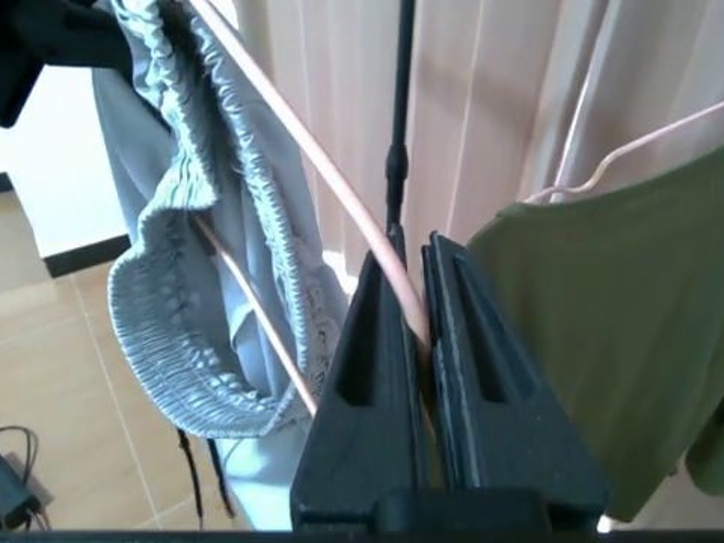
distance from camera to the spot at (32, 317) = 168 centimeters
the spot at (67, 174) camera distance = 172 centimeters
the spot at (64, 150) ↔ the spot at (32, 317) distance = 58 centimeters
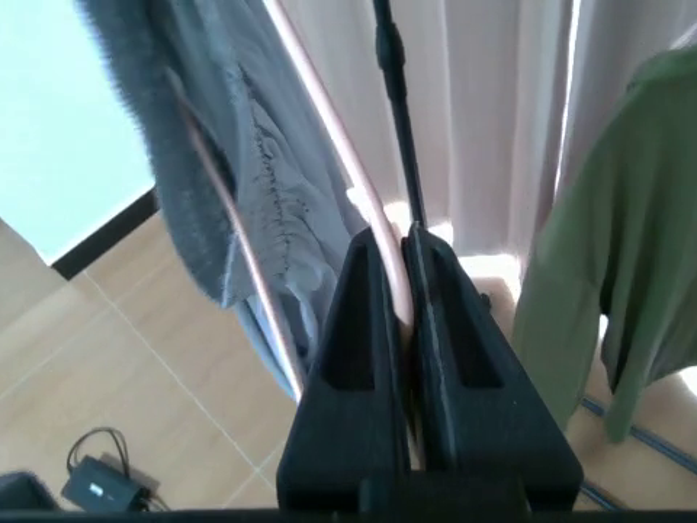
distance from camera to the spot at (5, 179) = 151 centimeters
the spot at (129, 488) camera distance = 113 centimeters
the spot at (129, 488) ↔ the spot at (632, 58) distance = 133 centimeters
